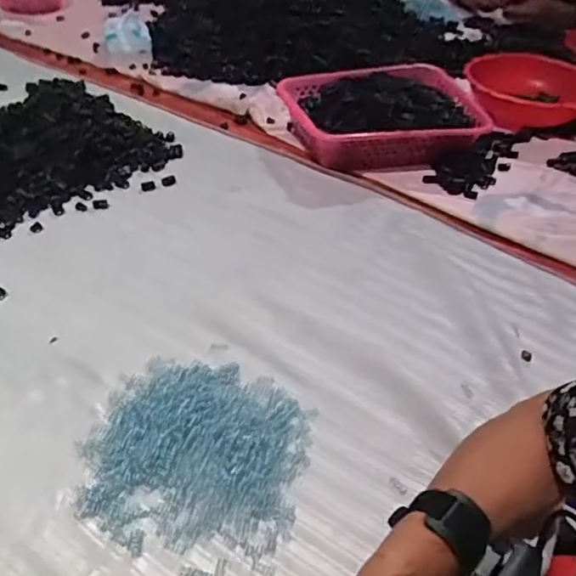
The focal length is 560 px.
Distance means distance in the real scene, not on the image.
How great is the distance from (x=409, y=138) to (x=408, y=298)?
31.9 cm

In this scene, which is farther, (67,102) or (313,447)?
(67,102)

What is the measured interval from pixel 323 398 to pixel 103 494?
0.207m

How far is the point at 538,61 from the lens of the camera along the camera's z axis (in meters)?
1.131

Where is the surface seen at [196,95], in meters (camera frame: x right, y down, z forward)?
(-0.172, -0.362, 1.047)

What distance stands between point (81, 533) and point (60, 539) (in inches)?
0.56

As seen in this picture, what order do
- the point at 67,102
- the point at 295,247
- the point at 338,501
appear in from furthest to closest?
1. the point at 67,102
2. the point at 295,247
3. the point at 338,501

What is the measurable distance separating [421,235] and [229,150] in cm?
34.6

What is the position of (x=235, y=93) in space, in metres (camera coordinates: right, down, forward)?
(-0.099, -0.369, 1.052)

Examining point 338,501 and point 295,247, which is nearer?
point 338,501

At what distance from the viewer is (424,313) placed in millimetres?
633

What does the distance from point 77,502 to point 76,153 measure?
0.520 meters

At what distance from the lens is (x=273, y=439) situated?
1.564 feet

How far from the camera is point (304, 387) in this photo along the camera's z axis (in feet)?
1.742

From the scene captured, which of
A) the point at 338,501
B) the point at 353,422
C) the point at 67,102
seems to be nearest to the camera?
the point at 338,501

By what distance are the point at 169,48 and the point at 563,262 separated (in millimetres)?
821

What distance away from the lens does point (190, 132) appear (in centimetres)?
93.3

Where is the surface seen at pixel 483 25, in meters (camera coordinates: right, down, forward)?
(0.587, -0.786, 1.668)

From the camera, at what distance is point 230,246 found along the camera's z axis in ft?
2.336

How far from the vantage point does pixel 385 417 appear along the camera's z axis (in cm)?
51.7

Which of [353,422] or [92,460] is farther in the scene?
[353,422]

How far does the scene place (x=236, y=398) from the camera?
0.509 meters

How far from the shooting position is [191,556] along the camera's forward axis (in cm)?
40.6
